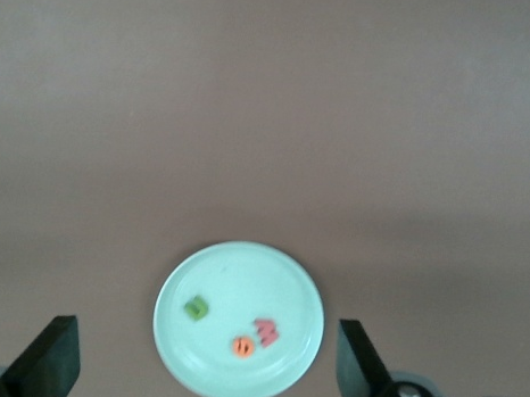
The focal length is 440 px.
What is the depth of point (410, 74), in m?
0.499
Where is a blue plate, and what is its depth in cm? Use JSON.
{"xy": [235, 283], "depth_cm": 52.5}
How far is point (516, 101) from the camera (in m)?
0.500
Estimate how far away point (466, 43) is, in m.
0.494
